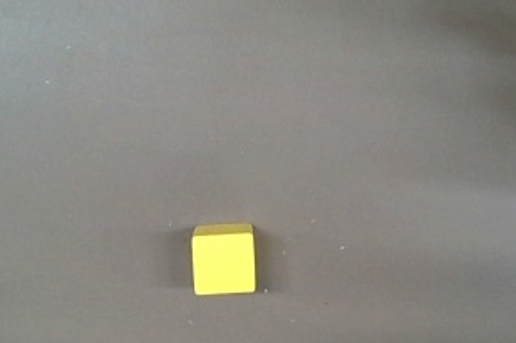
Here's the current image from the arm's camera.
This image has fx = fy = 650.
Q1. Estimate the distance from the camera to the yellow block @ x=221, y=248.
A. 36.4 in
B. 64.5 in
C. 114.2 in
D. 20.6 in
A1. D

Q2. Do you know how wide the yellow block @ x=221, y=248 is?
A. 1.9 in
B. 1.2 in
C. 4.9 in
D. 3.1 in
A2. A

